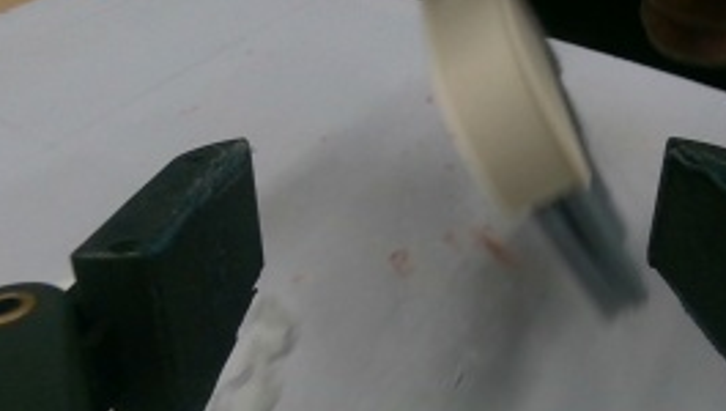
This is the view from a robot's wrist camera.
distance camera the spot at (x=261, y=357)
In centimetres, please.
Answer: 23.3
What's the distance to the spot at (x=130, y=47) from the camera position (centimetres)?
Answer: 40.9
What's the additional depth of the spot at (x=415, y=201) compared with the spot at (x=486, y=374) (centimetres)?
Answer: 7.4
